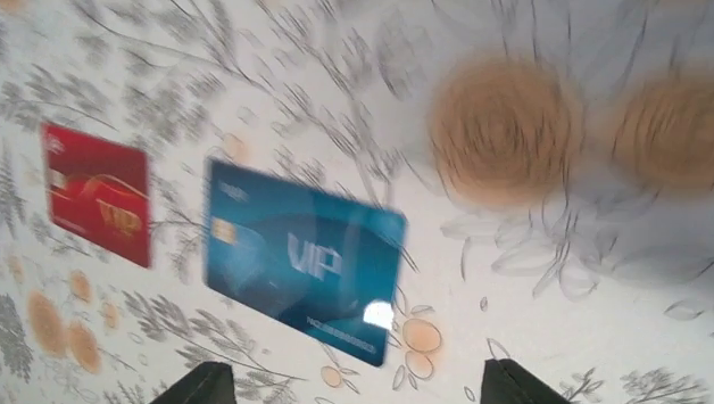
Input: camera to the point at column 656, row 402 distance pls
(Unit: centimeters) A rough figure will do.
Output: 12
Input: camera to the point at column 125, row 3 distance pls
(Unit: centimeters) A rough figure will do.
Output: 20
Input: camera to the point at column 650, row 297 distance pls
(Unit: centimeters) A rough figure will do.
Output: 11
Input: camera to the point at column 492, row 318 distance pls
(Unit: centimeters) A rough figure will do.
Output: 14
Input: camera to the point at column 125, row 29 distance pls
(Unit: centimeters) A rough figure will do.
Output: 20
